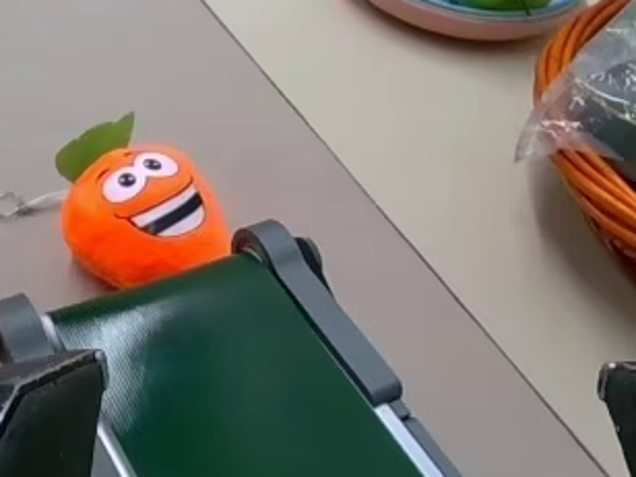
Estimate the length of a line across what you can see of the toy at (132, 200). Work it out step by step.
Actual span ≈ 6.4 cm
Edges: (62, 226), (200, 176)
Span in the image = √((200 − 62)² + (226 − 176)²) = 147 px
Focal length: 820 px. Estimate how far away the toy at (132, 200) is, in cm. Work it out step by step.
Distance from the camera = focal length × actual span ÷ span in the image = 820 × 6.4 ÷ 147 = 35.7 cm
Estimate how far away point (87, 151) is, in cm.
36.3
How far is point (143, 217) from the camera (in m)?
0.34
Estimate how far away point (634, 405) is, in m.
0.10
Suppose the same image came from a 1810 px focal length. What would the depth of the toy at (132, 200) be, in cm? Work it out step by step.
Distance from the camera = focal length × actual span ÷ span in the image = 1810 × 6.4 ÷ 147 = 78.8 cm
